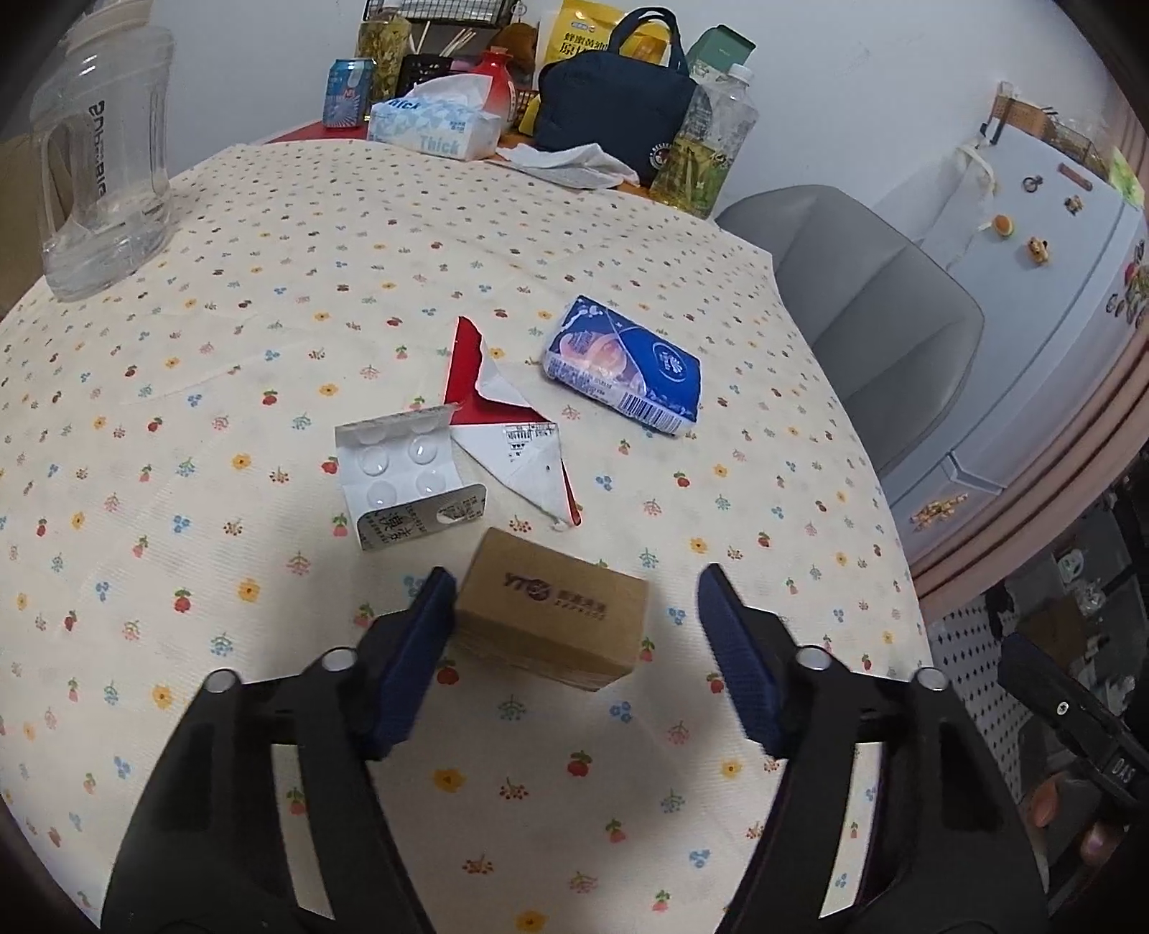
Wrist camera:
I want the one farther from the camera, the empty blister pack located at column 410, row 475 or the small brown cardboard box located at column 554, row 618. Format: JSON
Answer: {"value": "empty blister pack"}
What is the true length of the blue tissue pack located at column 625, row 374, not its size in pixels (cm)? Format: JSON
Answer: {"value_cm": 7.4}
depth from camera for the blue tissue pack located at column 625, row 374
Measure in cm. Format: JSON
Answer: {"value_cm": 19.0}
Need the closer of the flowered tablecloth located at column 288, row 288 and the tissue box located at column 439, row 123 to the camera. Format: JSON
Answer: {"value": "flowered tablecloth"}
